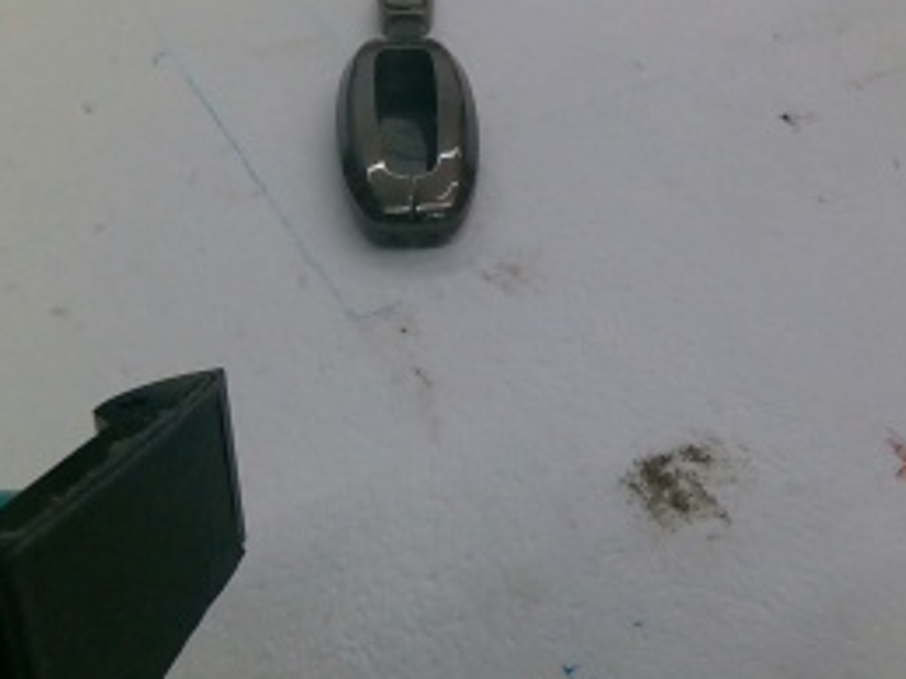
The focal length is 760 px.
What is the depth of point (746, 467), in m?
0.173
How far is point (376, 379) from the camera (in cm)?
18.0
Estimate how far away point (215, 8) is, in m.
0.284
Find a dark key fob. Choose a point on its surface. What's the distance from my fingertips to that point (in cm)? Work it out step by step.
Where the fingertips would meet: at (589, 411), depth ≈ 11.4 cm
Dark key fob: at (407, 124), depth ≈ 22.0 cm
Forward = object depth − fingertip depth = 22.0 − 11.4 = 10.6 cm
Right of the fingertips ≈ -4.4 cm
Down from the fingertips ≈ -7.6 cm
Straight-line distance = √(forward² + right² + down²) = √(10.6² + (-4.4)² + (-7.6)²) = 13.8 cm
